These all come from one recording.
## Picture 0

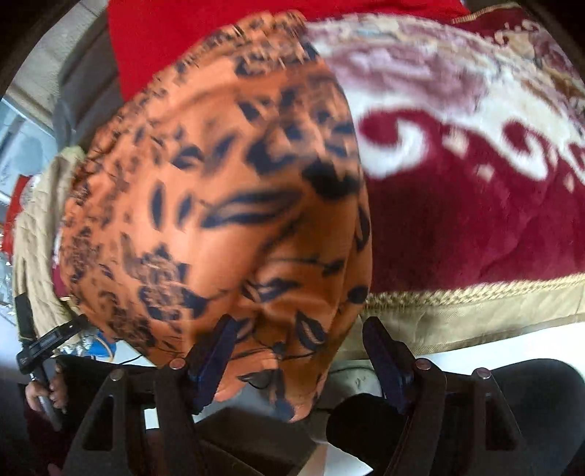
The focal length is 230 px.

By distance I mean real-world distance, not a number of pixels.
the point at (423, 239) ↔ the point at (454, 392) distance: 0.086m.
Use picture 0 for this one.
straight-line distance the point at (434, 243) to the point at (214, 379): 0.134m.
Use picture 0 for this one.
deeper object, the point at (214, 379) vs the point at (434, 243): The point at (434, 243).
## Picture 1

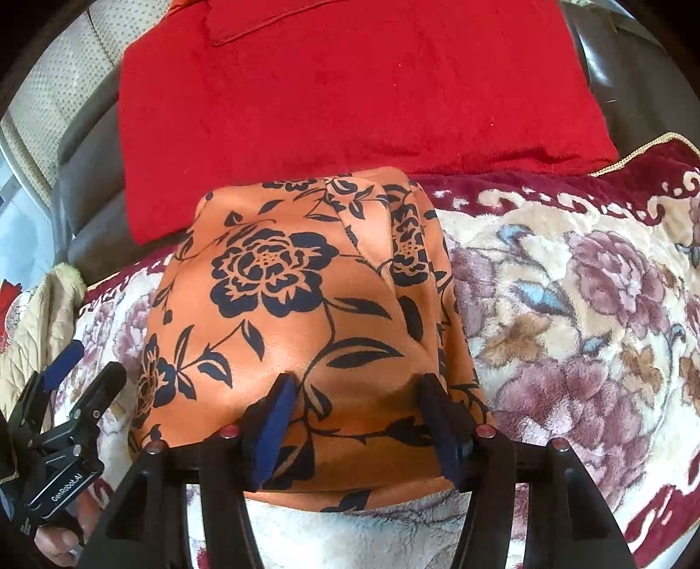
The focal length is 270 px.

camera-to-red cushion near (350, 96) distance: 0.241m.
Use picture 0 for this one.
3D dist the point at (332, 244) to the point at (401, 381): 0.061m.
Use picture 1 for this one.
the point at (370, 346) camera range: 0.107m.
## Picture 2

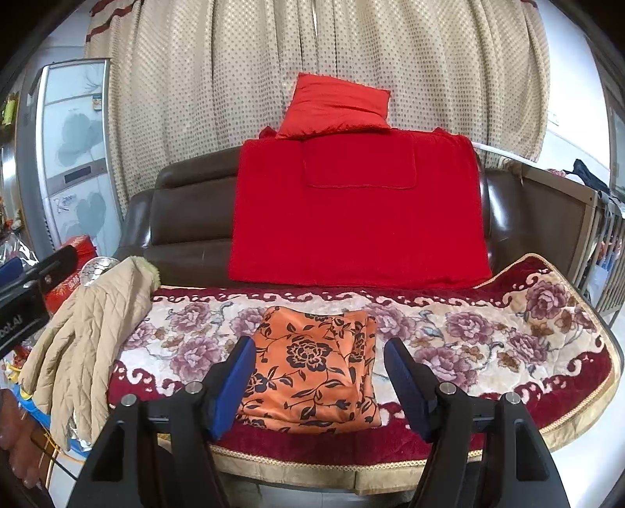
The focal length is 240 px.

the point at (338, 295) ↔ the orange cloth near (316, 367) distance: 0.284m.
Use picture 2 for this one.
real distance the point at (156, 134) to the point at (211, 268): 0.772m.
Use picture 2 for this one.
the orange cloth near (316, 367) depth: 0.325m.
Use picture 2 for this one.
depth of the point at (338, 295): 0.592m.
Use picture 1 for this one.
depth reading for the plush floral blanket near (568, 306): 0.138m.
